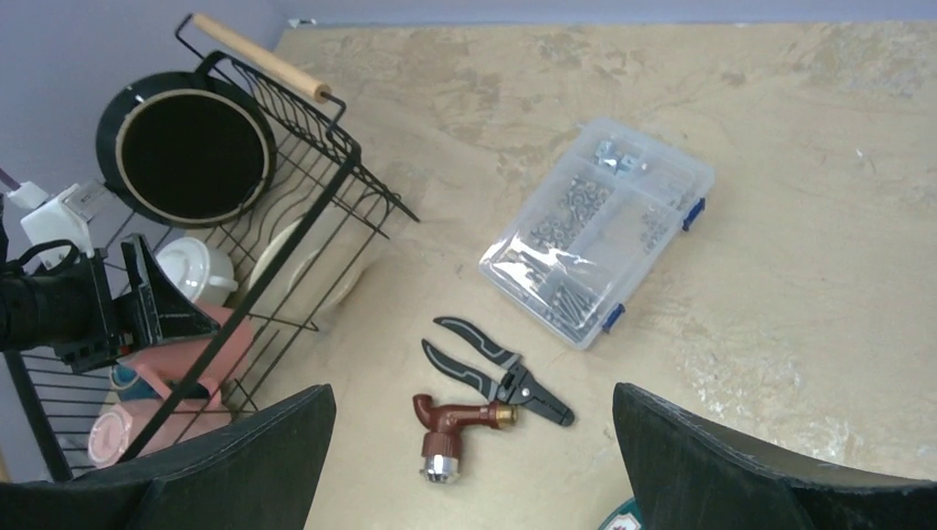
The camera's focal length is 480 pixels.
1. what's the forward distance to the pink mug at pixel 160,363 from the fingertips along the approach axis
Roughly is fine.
20 cm
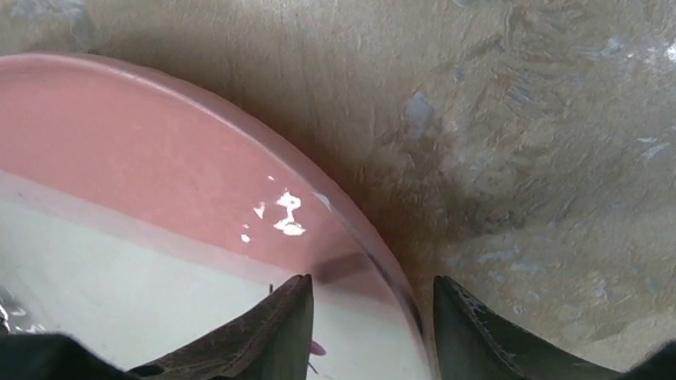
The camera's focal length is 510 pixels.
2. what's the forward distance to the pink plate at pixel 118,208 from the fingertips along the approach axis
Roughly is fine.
3 cm
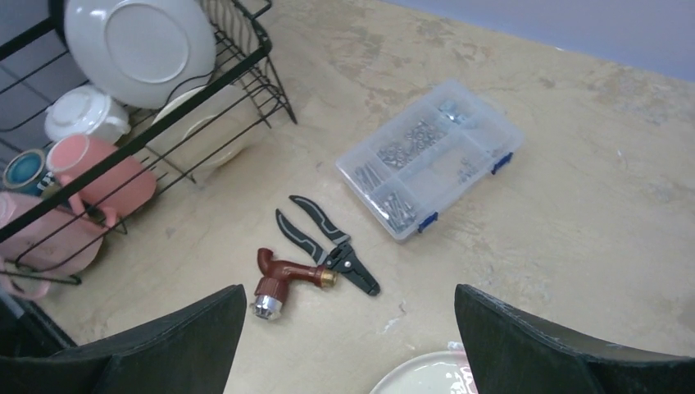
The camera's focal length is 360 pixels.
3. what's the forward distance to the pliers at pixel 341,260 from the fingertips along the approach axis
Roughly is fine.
19 cm
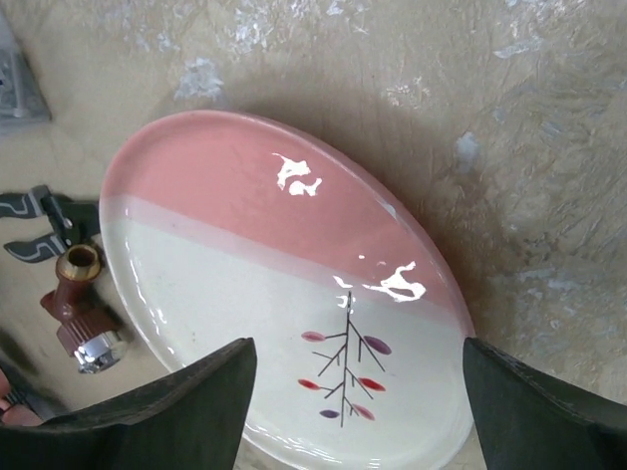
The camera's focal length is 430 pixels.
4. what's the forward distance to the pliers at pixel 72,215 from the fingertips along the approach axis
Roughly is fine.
14 cm
